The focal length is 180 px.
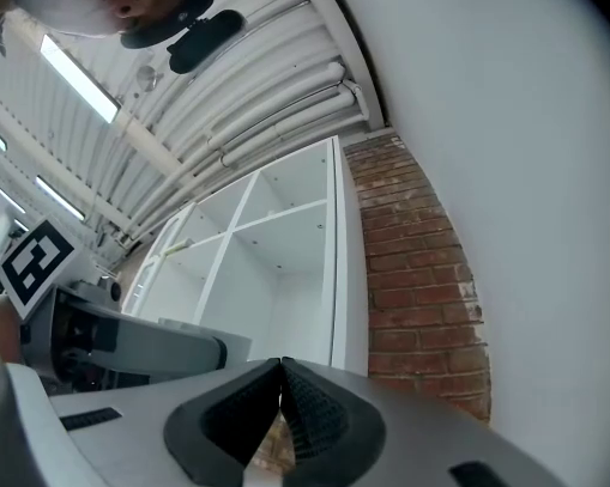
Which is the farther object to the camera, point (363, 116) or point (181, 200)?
point (181, 200)

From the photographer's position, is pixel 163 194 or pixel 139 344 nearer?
pixel 139 344

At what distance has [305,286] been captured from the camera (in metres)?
0.515

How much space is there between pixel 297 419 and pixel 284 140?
130.5cm

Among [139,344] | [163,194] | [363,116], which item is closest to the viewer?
[139,344]

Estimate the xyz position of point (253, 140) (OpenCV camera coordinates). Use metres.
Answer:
(-0.319, -0.679, 1.084)

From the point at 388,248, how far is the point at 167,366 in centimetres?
58.7

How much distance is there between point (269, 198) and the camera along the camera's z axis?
625 millimetres

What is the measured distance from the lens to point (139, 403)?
30 millimetres

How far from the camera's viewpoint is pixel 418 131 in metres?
0.618

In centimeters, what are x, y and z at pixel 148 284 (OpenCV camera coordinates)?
(-55.9, 13.4, 49.7)

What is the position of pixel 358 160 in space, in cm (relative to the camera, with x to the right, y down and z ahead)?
(29.0, -44.2, 93.3)

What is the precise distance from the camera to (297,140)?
3.576ft

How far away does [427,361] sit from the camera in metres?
0.321

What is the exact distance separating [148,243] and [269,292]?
2.922 m

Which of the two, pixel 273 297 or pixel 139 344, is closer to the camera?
pixel 139 344

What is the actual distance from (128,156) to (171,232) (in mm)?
1934

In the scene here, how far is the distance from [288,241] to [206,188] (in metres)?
1.402

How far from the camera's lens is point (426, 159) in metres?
0.630

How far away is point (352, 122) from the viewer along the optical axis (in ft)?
3.201

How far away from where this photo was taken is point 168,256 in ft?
1.863

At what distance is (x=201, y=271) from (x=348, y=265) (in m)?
0.588

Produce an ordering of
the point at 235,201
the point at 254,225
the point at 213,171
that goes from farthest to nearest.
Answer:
the point at 213,171 → the point at 235,201 → the point at 254,225
